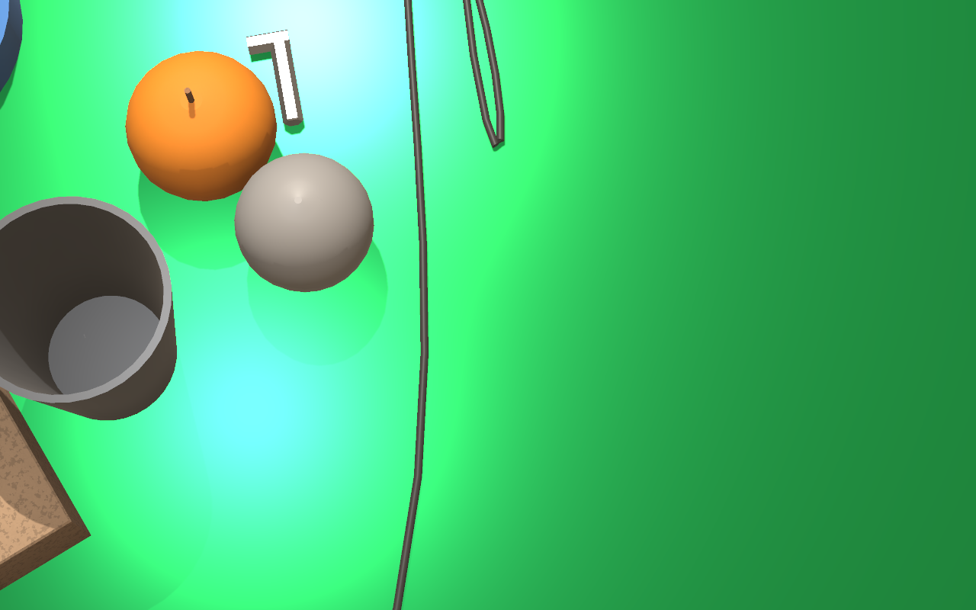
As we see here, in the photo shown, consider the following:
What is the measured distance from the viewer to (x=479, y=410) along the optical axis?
734mm

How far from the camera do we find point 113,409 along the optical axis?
2.284 feet

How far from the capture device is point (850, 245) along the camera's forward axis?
29.74 inches

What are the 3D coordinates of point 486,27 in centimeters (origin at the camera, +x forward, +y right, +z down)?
(77.7, -0.1, -12.1)

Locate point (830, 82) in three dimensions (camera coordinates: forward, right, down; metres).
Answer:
(0.775, 0.150, -0.097)

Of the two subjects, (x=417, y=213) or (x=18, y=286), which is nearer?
(x=18, y=286)

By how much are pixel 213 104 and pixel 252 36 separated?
2.83 inches

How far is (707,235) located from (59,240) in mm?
268

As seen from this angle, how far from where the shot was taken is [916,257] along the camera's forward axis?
75.4 cm

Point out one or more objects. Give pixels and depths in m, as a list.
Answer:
- hex key [281, 72]: 0.766 m

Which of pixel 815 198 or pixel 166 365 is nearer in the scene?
pixel 166 365

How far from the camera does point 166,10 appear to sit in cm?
78.1

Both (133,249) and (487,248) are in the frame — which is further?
(487,248)

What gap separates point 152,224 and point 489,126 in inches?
5.90

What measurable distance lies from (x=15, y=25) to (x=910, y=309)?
0.40 metres

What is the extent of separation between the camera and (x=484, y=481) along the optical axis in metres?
0.73

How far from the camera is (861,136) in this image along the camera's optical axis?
2.523ft

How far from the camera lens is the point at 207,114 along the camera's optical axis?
2.324ft
